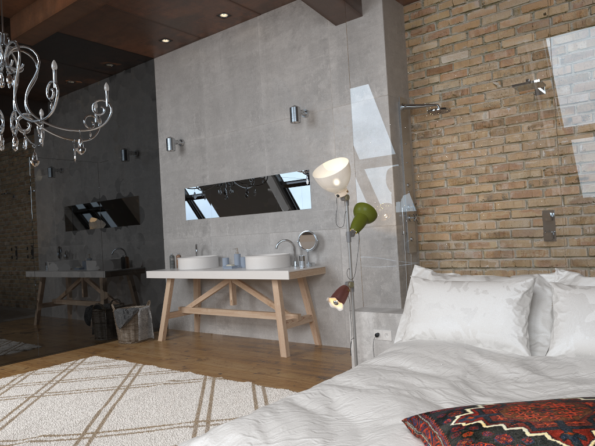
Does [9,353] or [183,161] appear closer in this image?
[9,353]

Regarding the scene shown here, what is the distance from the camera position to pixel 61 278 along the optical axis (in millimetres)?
5332

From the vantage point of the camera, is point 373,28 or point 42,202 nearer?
point 373,28

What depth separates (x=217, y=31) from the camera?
5693mm

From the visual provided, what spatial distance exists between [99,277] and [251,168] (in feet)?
6.80

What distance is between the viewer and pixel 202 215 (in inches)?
233

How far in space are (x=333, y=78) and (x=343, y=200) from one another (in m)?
1.74

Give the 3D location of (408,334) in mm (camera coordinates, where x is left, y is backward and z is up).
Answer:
(-645, -3003, -648)

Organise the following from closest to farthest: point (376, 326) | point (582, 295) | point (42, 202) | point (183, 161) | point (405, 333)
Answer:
1. point (582, 295)
2. point (405, 333)
3. point (376, 326)
4. point (42, 202)
5. point (183, 161)

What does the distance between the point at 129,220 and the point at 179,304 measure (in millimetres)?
1165

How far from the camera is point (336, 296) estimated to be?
3421mm

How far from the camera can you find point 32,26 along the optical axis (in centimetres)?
479

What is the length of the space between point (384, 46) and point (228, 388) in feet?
8.86

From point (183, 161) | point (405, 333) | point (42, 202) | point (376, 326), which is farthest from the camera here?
point (183, 161)

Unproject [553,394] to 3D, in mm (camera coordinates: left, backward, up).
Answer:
(-1006, -2026, -675)

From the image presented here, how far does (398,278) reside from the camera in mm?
3732

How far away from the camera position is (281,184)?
519cm

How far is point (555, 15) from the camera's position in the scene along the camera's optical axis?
121 inches

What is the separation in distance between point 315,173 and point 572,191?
1.58m

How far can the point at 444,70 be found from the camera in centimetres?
349

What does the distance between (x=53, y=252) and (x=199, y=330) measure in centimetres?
180

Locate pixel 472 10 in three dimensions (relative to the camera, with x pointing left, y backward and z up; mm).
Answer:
(-1145, -3368, 1392)

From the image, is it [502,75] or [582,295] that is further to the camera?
[502,75]
